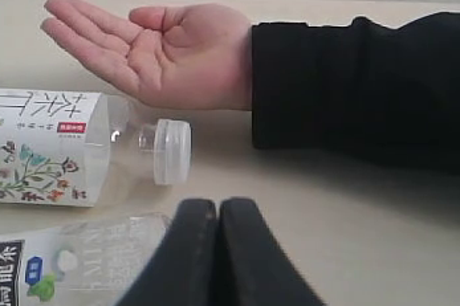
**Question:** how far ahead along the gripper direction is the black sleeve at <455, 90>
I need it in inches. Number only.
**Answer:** 8.8

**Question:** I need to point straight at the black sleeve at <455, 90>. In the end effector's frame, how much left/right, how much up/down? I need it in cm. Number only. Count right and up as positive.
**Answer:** [+13.3, -6.5]

